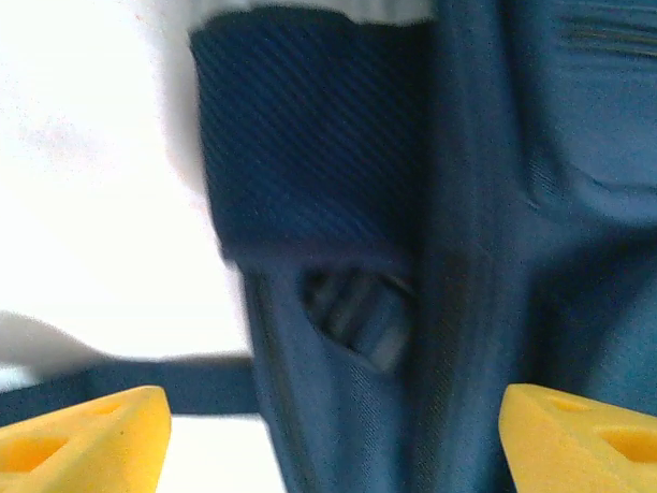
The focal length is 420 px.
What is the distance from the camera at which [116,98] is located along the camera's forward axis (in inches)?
5.65

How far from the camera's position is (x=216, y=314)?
0.574ft

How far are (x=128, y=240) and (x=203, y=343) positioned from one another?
0.170 feet

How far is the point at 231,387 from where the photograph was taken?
18.4cm

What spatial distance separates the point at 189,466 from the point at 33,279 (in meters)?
0.100

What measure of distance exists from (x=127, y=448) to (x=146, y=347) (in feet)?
0.306

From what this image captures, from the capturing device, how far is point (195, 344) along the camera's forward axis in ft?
0.568

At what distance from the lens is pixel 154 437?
0.286 feet

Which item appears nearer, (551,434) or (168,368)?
(551,434)

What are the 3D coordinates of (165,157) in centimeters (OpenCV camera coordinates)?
(-6.0, -3.3, 15.5)

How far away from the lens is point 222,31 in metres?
0.109

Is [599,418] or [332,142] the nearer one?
[599,418]

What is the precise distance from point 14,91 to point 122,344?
3.62 inches

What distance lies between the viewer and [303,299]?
0.133 m

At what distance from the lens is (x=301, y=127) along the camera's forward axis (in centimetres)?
11.2

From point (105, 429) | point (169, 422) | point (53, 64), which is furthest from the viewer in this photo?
point (53, 64)

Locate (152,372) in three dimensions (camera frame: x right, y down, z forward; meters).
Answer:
(-0.070, 0.050, 0.166)

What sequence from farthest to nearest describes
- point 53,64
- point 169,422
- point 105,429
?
point 53,64 > point 169,422 > point 105,429

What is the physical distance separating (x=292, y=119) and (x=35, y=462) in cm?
9.1

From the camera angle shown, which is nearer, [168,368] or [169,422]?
[169,422]

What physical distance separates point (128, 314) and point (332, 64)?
0.116m

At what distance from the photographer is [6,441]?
69 mm

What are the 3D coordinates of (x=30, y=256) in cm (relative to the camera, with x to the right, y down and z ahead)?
(-10.0, 0.3, 14.0)
